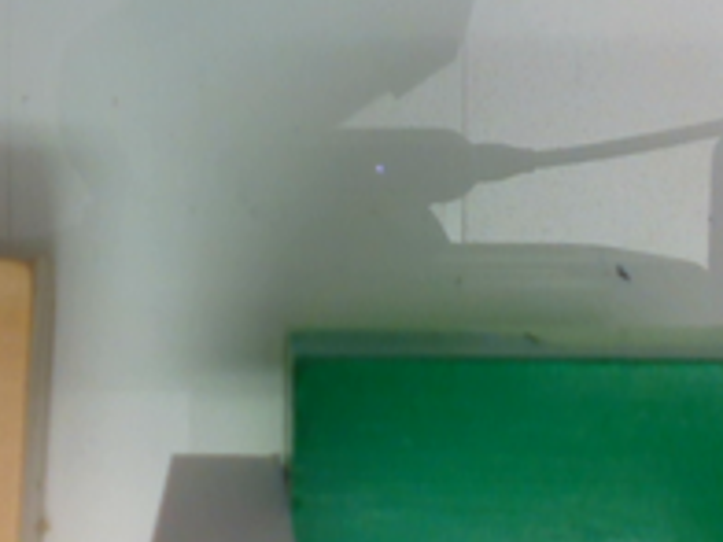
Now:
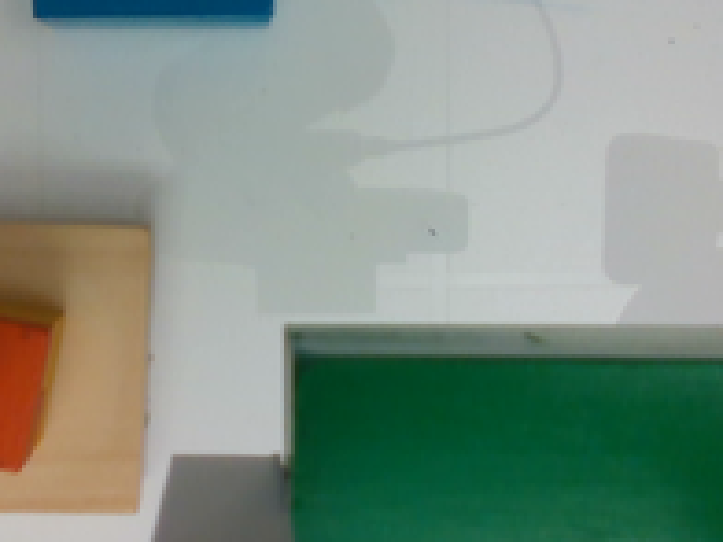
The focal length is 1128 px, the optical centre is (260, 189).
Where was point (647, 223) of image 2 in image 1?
out of view
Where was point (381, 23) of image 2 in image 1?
out of view
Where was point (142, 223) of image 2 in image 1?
[23, 250]
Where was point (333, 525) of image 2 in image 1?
moved
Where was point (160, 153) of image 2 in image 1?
[69, 107]
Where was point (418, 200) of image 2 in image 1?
[594, 210]
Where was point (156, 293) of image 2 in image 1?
[59, 393]
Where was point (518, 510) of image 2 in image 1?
moved
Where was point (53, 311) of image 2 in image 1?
out of view
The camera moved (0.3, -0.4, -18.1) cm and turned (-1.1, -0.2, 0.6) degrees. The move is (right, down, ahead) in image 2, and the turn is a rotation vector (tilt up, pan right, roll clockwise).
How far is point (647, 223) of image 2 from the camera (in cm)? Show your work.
Same point in image 1: out of view, so can't triangulate
Depth by eye ≈ 35.9 cm
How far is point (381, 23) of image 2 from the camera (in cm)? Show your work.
Same point in image 1: out of view, so can't triangulate
Depth by eye ≈ 35.5 cm
